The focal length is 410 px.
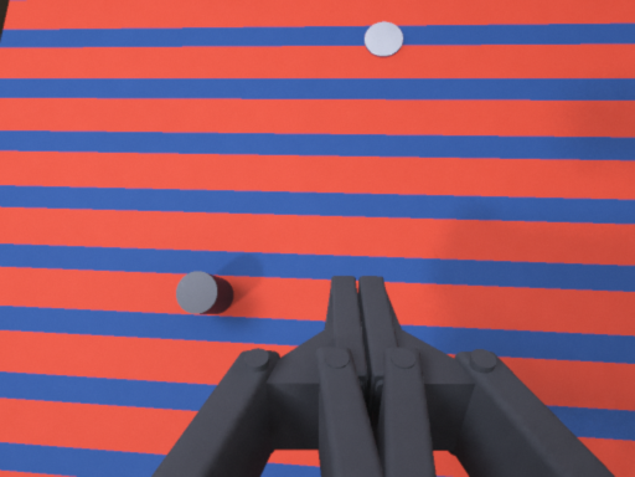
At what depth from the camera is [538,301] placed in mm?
196

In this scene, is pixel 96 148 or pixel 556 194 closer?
pixel 556 194

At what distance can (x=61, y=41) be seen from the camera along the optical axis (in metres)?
0.244

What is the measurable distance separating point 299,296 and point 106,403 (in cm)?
10.9

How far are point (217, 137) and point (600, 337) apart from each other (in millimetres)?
217

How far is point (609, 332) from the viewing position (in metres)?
0.191

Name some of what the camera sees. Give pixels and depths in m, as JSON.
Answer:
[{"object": "cap", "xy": [204, 293], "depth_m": 0.180}, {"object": "coin", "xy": [383, 40], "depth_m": 0.226}]

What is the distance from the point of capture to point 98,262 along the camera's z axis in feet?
0.707

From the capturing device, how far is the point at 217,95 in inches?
9.04

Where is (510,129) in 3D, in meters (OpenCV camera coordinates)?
(0.101, -0.057, 0.213)

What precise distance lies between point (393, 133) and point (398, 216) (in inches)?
1.81

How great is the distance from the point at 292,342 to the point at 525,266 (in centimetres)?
12.1

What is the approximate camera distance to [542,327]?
19.3cm

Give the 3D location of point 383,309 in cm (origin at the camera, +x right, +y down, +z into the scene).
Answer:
(1.5, 1.6, 9.0)

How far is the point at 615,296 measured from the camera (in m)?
0.194

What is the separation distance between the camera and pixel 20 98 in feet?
0.783

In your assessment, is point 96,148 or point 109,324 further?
point 96,148
